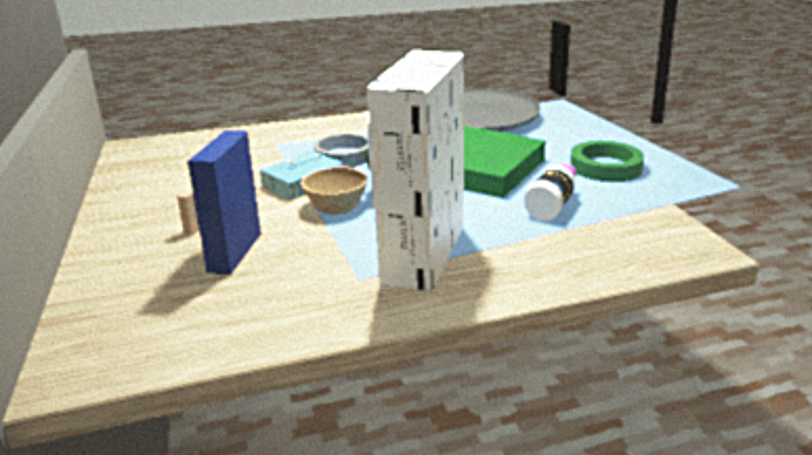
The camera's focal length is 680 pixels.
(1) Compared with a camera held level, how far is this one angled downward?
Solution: 28 degrees
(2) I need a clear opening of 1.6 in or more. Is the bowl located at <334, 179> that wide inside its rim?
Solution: yep
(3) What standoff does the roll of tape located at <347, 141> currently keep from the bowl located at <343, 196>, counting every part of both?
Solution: 3.3 in
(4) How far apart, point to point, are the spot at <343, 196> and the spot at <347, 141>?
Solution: 9.8 in
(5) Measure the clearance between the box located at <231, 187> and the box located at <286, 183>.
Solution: 3.6 in
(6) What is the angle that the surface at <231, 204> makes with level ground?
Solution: 89 degrees
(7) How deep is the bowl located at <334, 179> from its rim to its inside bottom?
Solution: 1.3 in
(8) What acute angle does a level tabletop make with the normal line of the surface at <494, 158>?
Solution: 90 degrees
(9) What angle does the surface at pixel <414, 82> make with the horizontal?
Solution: 2 degrees
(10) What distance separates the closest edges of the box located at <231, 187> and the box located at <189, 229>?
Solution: 2.0 in
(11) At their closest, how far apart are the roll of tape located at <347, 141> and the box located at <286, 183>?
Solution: 0.4 in
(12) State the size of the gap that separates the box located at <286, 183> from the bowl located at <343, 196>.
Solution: 0.7 in
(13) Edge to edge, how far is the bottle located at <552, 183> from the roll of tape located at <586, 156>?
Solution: 1.9 in
